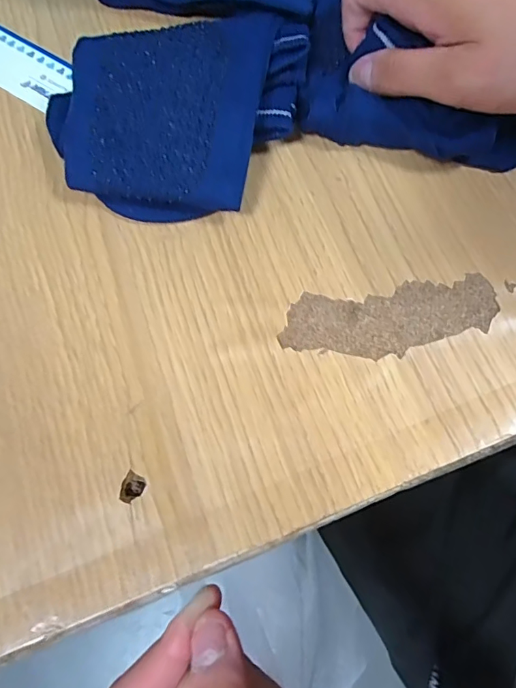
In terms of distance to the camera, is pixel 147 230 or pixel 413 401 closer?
pixel 413 401

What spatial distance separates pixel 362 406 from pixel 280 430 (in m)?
0.036

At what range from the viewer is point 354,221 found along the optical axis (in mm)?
228

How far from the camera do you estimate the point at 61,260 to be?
0.226 m

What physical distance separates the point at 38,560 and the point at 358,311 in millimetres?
162

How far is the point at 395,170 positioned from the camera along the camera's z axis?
235 mm

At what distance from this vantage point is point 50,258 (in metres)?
0.227

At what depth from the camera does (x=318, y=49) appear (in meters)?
0.248

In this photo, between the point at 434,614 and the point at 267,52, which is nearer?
the point at 267,52

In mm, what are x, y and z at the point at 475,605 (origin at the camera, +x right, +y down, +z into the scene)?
(165, 198, 347)

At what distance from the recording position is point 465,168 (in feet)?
0.764

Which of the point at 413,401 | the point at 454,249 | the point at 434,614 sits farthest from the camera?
the point at 434,614

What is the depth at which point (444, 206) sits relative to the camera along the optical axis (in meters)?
0.227

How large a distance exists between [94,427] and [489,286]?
186 millimetres

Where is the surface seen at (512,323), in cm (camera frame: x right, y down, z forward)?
(11.6, -0.9, 20.3)

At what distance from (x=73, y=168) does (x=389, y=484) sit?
0.653 feet

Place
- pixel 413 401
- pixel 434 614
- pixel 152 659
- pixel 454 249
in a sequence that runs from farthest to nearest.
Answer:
pixel 434 614 > pixel 454 249 > pixel 413 401 > pixel 152 659

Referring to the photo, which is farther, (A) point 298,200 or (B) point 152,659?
(A) point 298,200

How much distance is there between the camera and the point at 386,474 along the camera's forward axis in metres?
0.185

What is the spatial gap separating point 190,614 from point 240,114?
208 millimetres

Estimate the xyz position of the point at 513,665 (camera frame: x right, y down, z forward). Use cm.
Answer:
(18.5, 23.2, 32.9)

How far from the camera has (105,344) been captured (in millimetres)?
212

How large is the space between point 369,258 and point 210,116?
0.322 ft
